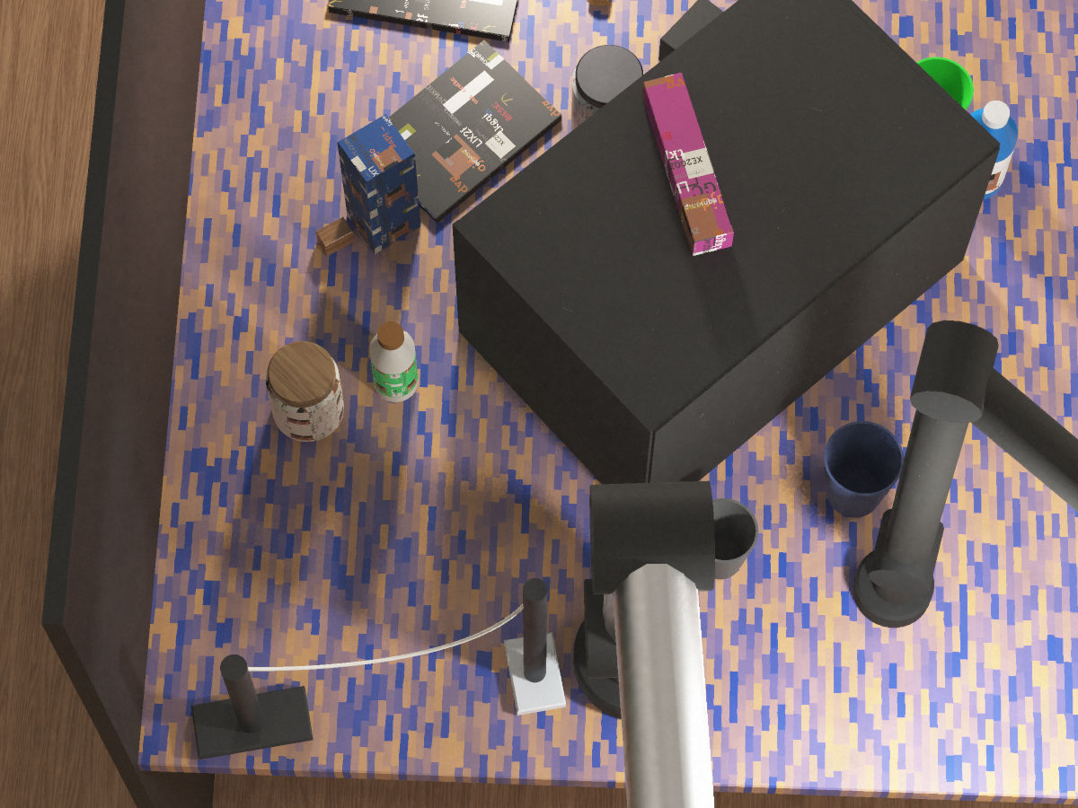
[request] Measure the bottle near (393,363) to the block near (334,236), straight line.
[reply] roughly 0.22 m
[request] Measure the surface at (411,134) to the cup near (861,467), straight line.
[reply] roughly 0.67 m
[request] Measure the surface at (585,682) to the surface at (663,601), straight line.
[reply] roughly 0.45 m
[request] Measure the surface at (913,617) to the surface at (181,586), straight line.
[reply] roughly 0.83 m
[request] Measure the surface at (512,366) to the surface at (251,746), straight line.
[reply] roughly 0.52 m
